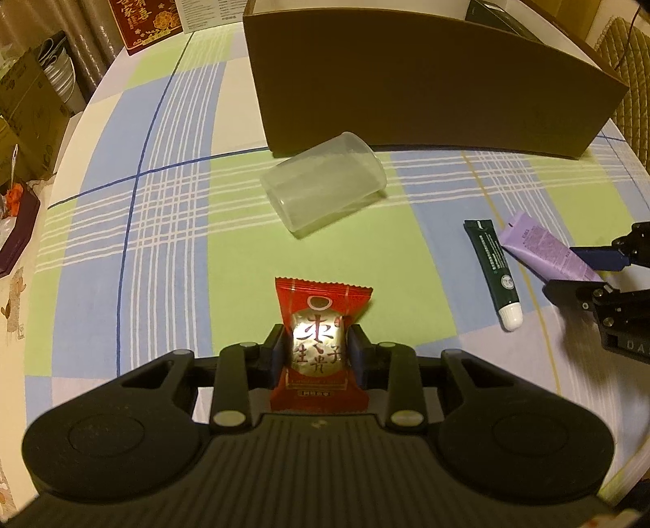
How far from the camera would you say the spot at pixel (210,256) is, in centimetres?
18.5
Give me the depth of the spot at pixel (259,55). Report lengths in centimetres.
13.8
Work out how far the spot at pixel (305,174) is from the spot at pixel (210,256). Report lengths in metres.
0.080
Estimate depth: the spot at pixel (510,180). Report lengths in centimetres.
21.2
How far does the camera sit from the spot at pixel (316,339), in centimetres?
13.3
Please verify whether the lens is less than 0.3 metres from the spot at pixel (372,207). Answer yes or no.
Yes.
